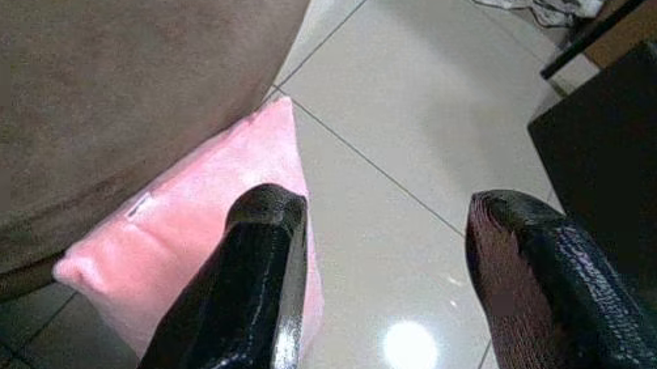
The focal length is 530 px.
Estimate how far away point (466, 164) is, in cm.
105.3
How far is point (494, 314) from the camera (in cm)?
9.2
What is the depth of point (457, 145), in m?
1.064
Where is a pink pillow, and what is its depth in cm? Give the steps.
Pixel: (210, 207)
Edge pixels: (98, 309), (293, 121)
Span in pixels = √((293 - 98)² + (309 - 121)²) = 271 px
Physical span ≈ 25.3 cm
Depth = focal length × physical span / span in pixels = 530 × 25.3 / 271 = 49.5 cm
